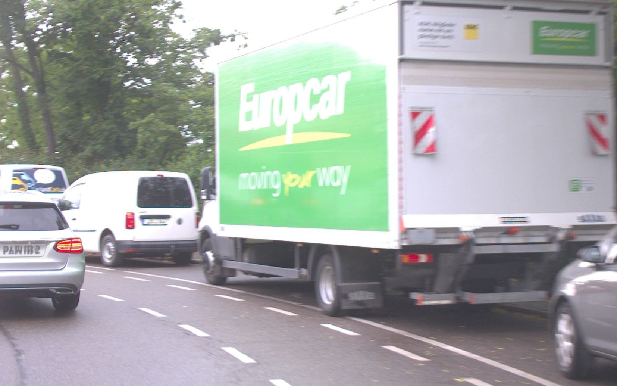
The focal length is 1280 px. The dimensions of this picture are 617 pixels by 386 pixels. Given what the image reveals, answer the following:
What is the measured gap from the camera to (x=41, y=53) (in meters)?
40.8

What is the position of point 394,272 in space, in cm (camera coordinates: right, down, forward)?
(98, 90, 1465)

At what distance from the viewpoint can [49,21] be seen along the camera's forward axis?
97.1ft

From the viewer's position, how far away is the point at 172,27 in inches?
1261

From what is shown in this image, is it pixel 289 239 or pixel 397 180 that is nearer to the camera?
pixel 397 180

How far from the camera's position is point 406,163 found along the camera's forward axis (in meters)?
12.6

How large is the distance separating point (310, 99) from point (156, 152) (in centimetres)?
1795

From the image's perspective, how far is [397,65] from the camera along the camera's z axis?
12830 millimetres

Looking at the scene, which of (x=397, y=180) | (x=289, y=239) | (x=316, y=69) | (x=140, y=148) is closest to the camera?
(x=397, y=180)

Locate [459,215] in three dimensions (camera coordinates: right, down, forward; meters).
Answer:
(1.50, 0.22, 12.74)

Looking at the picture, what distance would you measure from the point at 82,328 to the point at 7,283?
3.07ft

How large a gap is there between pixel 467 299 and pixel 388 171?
156 centimetres

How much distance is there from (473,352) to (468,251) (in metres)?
1.37

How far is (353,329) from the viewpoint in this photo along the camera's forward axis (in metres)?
13.6

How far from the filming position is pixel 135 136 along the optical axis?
32975mm

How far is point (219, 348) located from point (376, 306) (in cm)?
285

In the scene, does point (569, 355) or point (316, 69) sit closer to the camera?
point (569, 355)

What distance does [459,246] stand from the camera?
41.9 ft

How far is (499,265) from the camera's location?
13951 mm

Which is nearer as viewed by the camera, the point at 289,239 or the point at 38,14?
the point at 289,239

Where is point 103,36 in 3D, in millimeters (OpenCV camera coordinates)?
(-5322, -4016, 33132)

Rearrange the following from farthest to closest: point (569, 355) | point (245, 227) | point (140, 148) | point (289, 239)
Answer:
1. point (140, 148)
2. point (245, 227)
3. point (289, 239)
4. point (569, 355)

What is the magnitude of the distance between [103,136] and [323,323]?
20862mm
